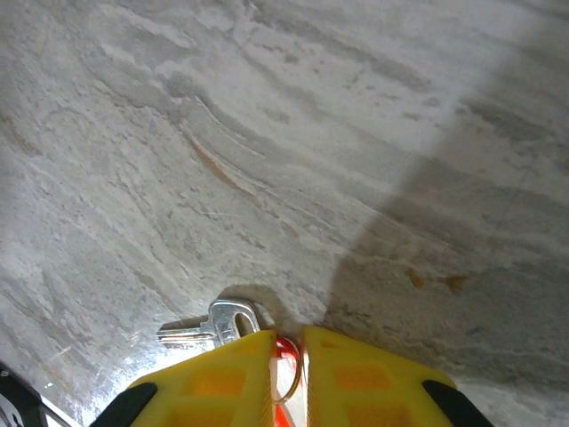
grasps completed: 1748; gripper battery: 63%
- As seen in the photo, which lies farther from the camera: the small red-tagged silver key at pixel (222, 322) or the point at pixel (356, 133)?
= small red-tagged silver key
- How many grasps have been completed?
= 1748 grasps
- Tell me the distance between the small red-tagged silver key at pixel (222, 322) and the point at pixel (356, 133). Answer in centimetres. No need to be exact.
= 7
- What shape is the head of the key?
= The head of the key is rounded, with an opening in it.
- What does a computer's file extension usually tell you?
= It usually tells you what type of file it is, such as a picture or a text document.
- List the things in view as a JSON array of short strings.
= ["silver key", "metal ring", "red and white item", "yellow gripper fingers", "grey stone-patterned surface", "dark object at the lower left edge"]
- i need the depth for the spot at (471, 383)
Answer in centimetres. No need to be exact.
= 8
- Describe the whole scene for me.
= A gripper with yellow fingers reaches down over a grey, stone-patterned surface. Between the fingertips are a metal ring and something red and white, with a silver key beside them. A shadow falls across the right side, and part of a dark object shows in the lower left corner.
